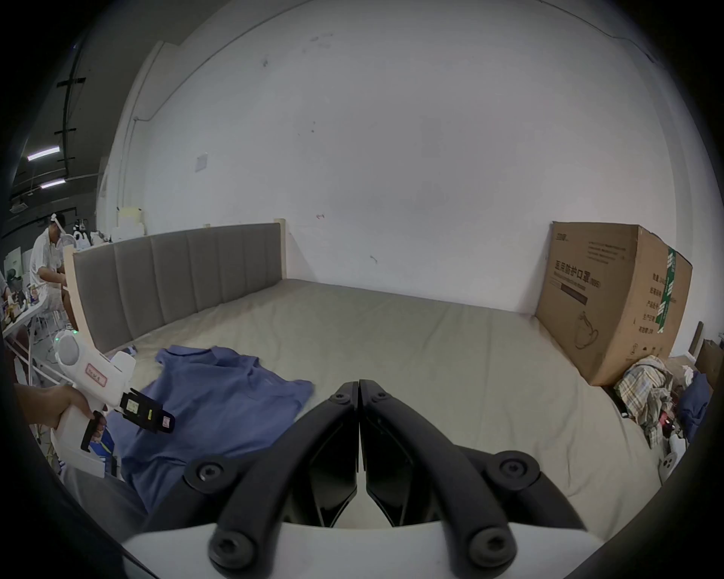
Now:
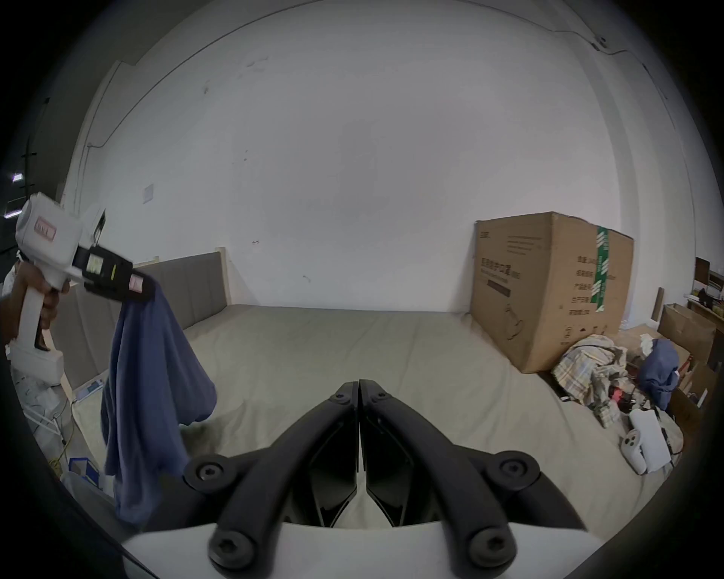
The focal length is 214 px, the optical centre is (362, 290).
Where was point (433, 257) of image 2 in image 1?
[508, 253]
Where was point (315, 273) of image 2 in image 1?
[383, 254]
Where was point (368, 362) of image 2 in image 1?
[448, 356]
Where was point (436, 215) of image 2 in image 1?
[515, 209]
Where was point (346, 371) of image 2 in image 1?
[426, 363]
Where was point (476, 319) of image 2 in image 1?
[543, 323]
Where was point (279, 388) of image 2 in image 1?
[355, 377]
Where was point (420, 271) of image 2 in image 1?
[493, 266]
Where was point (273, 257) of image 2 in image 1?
[339, 233]
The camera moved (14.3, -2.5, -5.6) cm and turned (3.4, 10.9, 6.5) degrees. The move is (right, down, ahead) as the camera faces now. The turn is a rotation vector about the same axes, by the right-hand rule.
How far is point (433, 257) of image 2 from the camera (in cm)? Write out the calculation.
Match in image 1: (508, 253)
Lens distortion: too large to triangulate
Depth: about 107.9 cm
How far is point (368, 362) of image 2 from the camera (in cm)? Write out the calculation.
Match in image 1: (448, 356)
Lens distortion: too large to triangulate
Depth: about 66.1 cm
